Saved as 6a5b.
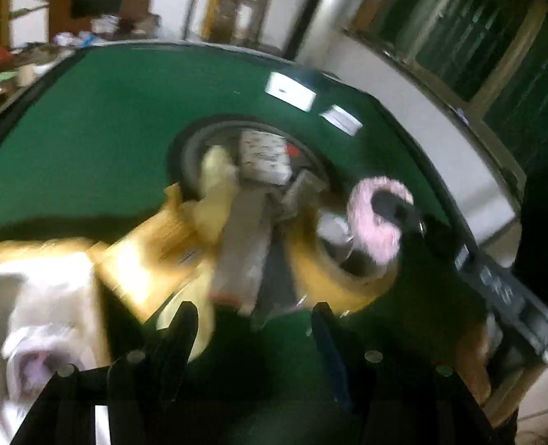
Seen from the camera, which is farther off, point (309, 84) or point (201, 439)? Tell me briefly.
Farther: point (309, 84)

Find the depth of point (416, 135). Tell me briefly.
Somewhere near 118 centimeters.

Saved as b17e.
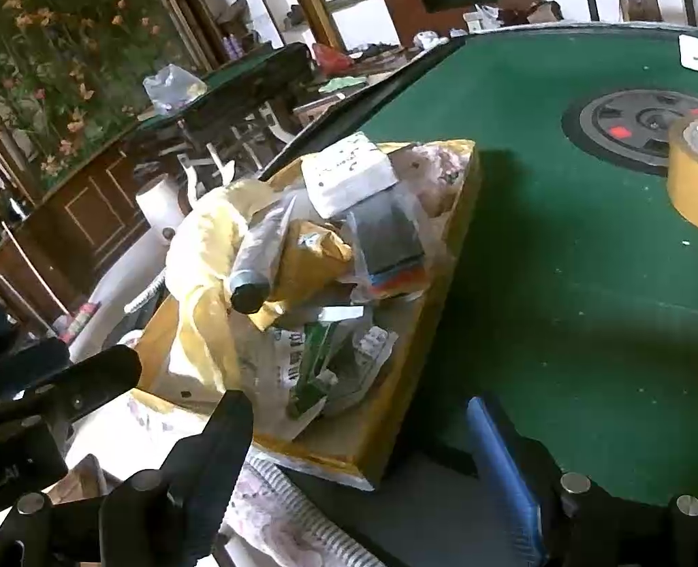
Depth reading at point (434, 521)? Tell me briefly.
Looks like 16 centimeters.

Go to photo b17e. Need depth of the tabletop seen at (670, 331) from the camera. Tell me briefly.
I'd estimate 21 centimeters.

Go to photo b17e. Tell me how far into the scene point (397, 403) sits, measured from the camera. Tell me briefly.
Its depth is about 20 centimeters.

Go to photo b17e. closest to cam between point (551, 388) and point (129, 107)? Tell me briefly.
The nearer one is point (551, 388).

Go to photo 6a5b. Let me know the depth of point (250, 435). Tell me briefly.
Looks like 13 centimeters.

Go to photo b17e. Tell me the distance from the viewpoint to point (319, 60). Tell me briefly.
That's 316 centimeters.

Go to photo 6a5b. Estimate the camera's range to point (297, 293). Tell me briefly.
About 19 centimeters.

